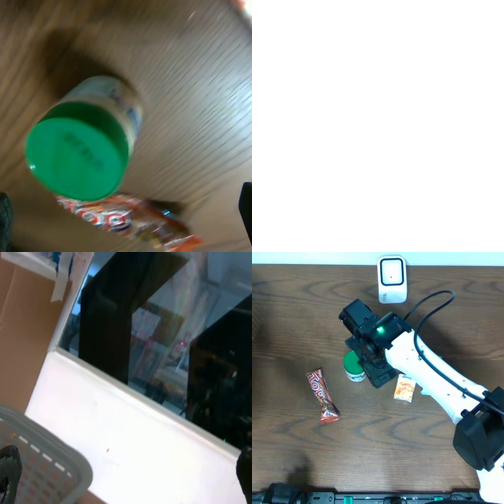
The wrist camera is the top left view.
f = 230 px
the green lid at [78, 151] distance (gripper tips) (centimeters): 5.1
